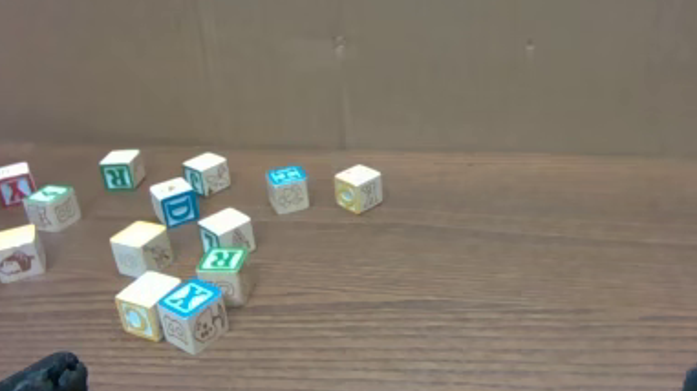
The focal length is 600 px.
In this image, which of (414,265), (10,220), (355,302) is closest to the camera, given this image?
(355,302)

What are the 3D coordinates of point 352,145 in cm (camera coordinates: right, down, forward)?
(0.6, -5.6, 65.3)

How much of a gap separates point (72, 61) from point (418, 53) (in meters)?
0.40

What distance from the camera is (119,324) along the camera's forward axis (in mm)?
419

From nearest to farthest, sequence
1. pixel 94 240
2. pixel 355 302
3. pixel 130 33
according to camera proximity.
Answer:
1. pixel 355 302
2. pixel 94 240
3. pixel 130 33

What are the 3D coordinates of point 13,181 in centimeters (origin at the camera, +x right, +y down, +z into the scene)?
(-31.3, -1.4, 58.3)

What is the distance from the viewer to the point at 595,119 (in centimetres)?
57.6

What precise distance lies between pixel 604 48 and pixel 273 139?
362mm

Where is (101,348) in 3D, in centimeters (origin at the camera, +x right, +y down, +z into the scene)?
(-15.8, 9.8, 40.0)

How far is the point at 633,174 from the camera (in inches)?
21.68

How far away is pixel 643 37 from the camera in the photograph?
0.53m

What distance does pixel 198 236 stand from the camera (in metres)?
0.52

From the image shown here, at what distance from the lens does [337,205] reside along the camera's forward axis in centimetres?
54.2

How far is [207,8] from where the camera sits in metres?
0.62

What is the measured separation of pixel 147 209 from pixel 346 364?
290 millimetres

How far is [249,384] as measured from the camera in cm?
35.8

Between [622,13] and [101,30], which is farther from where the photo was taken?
[101,30]

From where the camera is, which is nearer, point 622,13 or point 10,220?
point 622,13

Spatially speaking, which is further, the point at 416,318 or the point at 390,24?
the point at 390,24

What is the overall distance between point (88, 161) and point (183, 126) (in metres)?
0.11

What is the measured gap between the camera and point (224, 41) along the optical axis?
24.98 inches

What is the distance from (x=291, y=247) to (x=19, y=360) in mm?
197

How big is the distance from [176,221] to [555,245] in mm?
319
